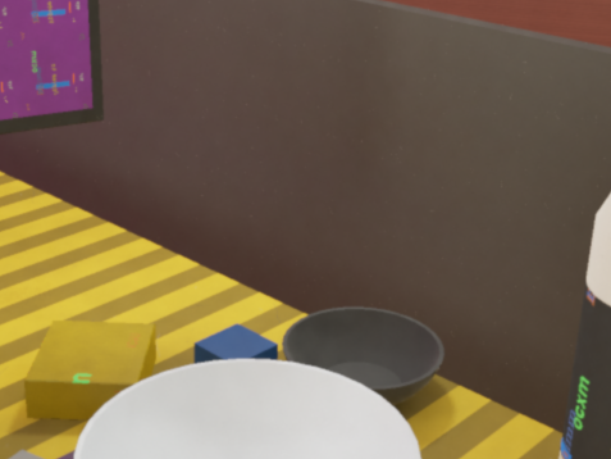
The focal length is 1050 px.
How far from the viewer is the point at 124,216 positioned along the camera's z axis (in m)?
1.357

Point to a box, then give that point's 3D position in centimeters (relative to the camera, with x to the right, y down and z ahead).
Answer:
(87, 367), at (-14.5, 9.1, 70.1)

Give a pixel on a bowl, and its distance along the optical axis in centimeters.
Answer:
[368,349], 77.3 centimeters

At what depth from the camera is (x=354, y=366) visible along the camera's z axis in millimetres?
763

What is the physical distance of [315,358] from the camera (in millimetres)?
758

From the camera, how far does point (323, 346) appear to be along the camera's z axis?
767 mm

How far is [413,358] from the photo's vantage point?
2.476 feet

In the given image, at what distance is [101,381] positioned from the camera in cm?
68.6

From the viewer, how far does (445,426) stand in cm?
70.5

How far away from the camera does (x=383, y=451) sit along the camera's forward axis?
2.022 ft
